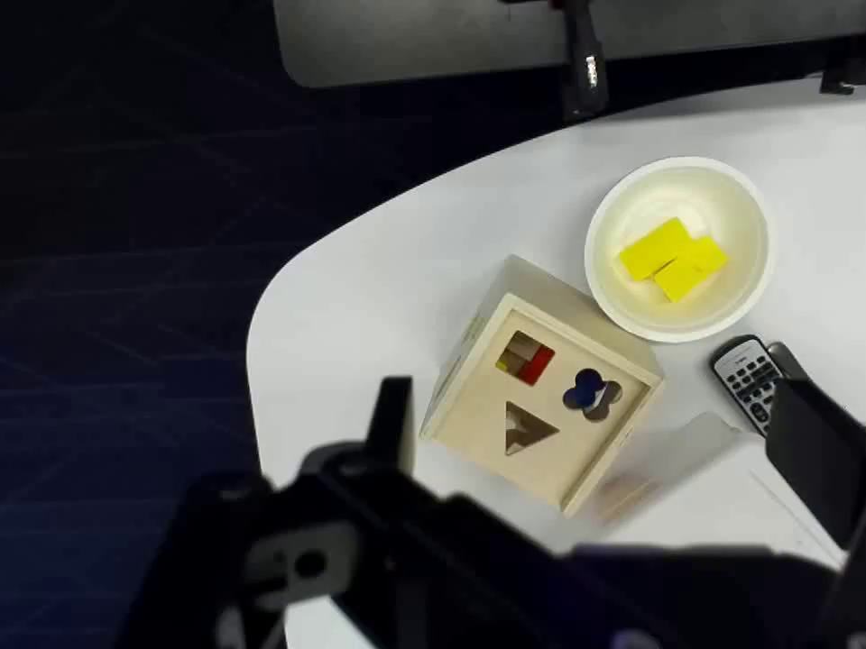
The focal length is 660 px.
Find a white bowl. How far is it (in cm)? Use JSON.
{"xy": [740, 297], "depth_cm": 53.4}
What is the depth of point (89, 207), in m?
1.371
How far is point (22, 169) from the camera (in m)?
1.358
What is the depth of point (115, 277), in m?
1.414
